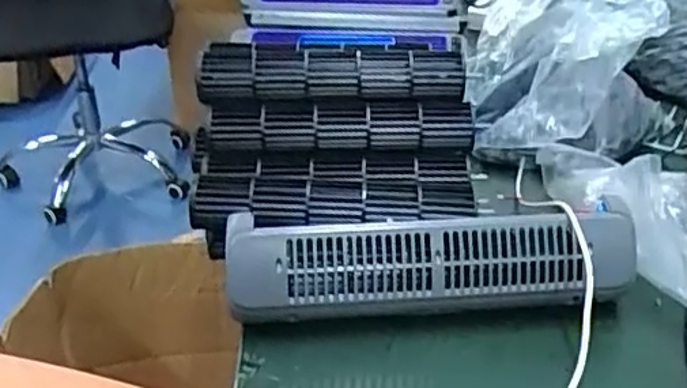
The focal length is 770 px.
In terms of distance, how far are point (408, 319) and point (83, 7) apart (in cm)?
137.6

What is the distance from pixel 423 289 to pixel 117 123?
4.667 ft

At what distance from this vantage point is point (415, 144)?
2.054 feet

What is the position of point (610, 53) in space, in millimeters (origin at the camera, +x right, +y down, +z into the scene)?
(239, -125, 680)

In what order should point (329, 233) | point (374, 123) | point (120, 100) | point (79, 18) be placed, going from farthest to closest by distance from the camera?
point (120, 100)
point (79, 18)
point (374, 123)
point (329, 233)

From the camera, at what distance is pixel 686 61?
0.817m

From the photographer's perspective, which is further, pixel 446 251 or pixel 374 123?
pixel 374 123

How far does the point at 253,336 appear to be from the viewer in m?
0.557

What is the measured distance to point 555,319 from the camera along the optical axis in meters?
0.562

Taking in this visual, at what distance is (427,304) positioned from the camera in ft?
1.830

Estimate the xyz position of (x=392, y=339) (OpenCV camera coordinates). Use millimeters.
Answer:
(36, 106, 558)

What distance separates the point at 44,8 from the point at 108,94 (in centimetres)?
23.3

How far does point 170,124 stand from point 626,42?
1371mm

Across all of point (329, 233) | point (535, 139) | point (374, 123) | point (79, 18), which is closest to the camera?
point (329, 233)

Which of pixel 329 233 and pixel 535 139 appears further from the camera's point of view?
pixel 535 139

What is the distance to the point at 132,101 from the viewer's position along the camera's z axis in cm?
183.5

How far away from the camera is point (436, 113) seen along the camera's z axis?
622 mm

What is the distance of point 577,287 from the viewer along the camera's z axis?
22.16 inches

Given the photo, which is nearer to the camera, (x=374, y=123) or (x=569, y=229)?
(x=569, y=229)

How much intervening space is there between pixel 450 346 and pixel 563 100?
272 millimetres

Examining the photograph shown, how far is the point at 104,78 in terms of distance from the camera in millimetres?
1807

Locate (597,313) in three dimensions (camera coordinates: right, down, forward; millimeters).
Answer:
(193, 91, 578)

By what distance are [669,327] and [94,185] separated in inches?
61.61
